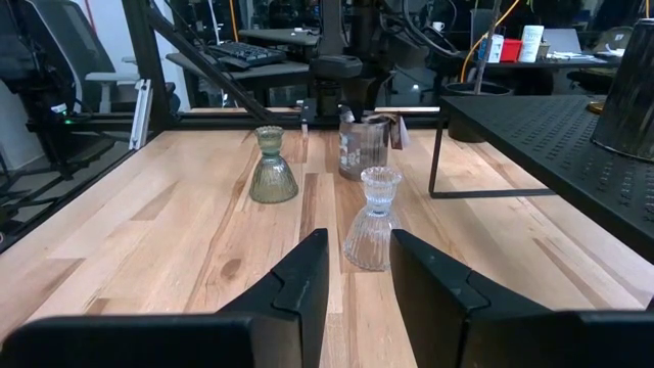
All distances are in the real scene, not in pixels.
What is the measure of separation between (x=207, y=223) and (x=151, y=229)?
0.215ft

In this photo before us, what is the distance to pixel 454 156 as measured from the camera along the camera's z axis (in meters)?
0.60

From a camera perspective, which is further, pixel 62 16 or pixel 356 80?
pixel 62 16

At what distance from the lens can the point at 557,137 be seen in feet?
0.94

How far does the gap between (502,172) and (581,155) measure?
30.7 cm

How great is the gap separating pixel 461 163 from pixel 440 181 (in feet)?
0.30

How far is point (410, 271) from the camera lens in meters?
0.09

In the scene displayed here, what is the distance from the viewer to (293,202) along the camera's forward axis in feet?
1.50

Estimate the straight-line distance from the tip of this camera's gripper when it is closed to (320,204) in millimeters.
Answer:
344

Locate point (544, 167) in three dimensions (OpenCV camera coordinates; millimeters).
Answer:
(151, -13, 233)

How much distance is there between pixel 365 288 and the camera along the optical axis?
0.31 meters

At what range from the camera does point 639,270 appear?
1.094 feet

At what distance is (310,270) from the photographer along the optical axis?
75mm

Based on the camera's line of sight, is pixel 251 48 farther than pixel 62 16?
No

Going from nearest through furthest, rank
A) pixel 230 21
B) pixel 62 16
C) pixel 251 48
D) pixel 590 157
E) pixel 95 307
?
pixel 590 157
pixel 95 307
pixel 251 48
pixel 62 16
pixel 230 21

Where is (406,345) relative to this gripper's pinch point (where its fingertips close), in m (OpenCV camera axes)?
(0.049, 0.108, 0.152)

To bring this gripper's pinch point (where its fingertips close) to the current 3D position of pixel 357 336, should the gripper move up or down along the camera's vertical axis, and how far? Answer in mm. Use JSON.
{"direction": "down", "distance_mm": 104}

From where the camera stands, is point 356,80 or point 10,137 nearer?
point 356,80

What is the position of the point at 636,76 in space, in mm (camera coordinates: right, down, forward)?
(217, -78, 234)

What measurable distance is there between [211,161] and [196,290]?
319mm

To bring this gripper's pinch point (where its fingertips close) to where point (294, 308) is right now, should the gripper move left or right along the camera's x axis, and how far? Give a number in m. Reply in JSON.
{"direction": "left", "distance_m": 0.017}

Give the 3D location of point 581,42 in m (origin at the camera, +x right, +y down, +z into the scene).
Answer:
(1.912, -1.088, 2.495)

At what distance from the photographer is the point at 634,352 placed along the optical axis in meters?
0.04

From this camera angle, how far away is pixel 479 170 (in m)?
0.55

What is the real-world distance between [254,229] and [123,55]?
7.376 ft

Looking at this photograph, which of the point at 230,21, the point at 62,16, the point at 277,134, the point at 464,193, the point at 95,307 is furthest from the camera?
the point at 230,21

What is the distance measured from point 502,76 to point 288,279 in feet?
8.96
